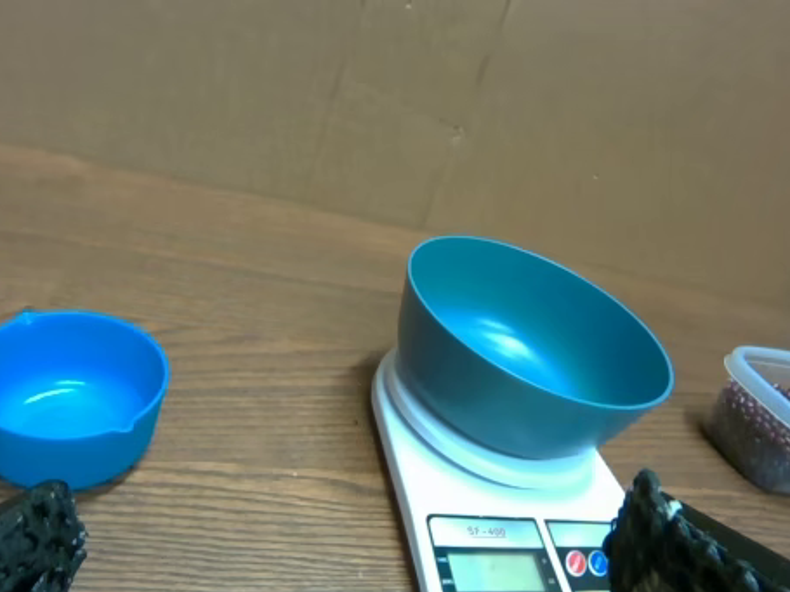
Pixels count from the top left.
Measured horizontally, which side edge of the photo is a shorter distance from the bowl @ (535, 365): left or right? right
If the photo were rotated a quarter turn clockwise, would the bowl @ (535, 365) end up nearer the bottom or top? bottom
